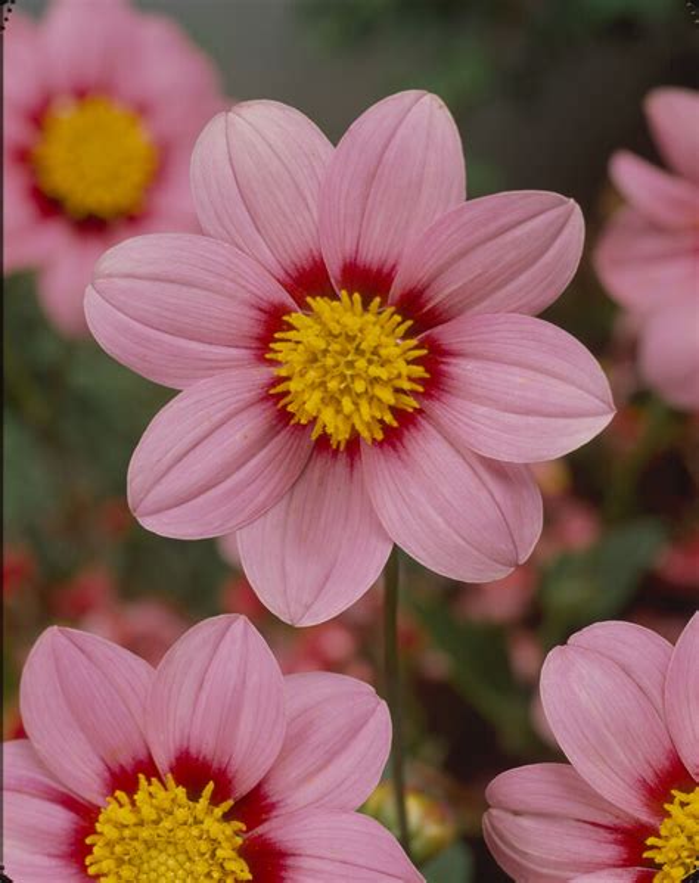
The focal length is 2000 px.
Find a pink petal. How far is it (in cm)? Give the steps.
Pixel: (182, 307)
Endpoints: (86, 301), (292, 310)
Size in pixels = sqrt((292 - 86)**2 + (310 - 301)**2) = 206 px
Real size ~ 2.9 cm
Distance = focal length * real size / size in pixels = 2000 * 2.9 / 206 = 28.2 cm
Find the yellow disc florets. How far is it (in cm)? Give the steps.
Pixel: (165, 838)
Endpoints: (90, 835), (242, 840)
Size in pixels = sqrt((242 - 90)**2 + (840 - 835)**2) = 152 px
Real size ~ 2.1 cm
Distance = focal length * real size / size in pixels = 2000 * 2.1 / 152 = 27.6 cm
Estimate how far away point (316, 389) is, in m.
0.287
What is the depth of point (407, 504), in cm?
28.3
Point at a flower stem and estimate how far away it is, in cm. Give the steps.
Pixel: (395, 690)
Endpoints: (393, 552), (407, 852)
Size in pixels = sqrt((407 - 393)**2 + (852 - 552)**2) = 300 px
Real size ~ 4.3 cm
Distance = focal length * real size / size in pixels = 2000 * 4.3 / 300 = 28.7 cm
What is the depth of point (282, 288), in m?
0.287
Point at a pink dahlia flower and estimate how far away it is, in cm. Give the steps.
Pixel: (351, 353)
Endpoints: (289, 109), (426, 565)
Size in pixels = sqrt((426 - 289)**2 + (565 - 109)**2) = 476 px
Real size ~ 6.7 cm
Distance = focal length * real size / size in pixels = 2000 * 6.7 / 476 = 28.2 cm
